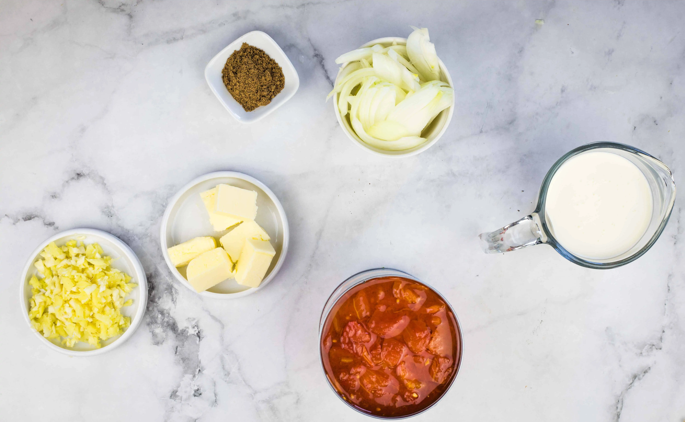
(1) Camera-to-sliced white onion @ <392, 92> range?
Solution: 0.296 m
(2) I'd like the distance from the camera to the white bowl of minced garlic @ <83, 292>.
Solution: 0.329 m
(3) What's the distance from my viewpoint to the glass measuring cup @ <545, 231>?
Solution: 0.300 m
(4) Along the viewing direction, how far away is the spot at <635, 94>?
Solution: 0.356 m
(5) Tell me the distance from the viewpoint to the small white square bowl @ <227, 96>.
Solution: 0.341 m
(6) Report the depth value at the spot at <21, 208>.
Solution: 0.358 m
(7) Estimate, in the real 3D scene, the distance from the small white square bowl @ <227, 96> to the glass measuring cup @ <545, 231>.
Solution: 0.233 m
(8) Depth to the spot at <294, 172>, please.
Solution: 0.354 m
